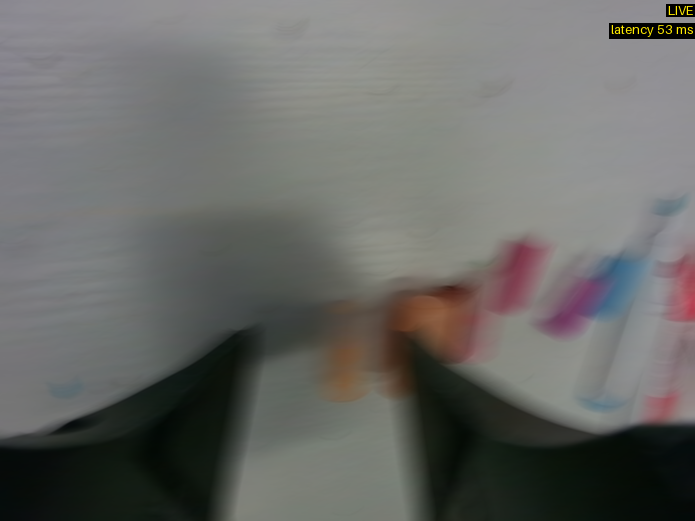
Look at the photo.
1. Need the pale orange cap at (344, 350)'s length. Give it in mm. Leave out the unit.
40
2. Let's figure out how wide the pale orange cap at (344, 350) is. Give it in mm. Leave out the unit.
13
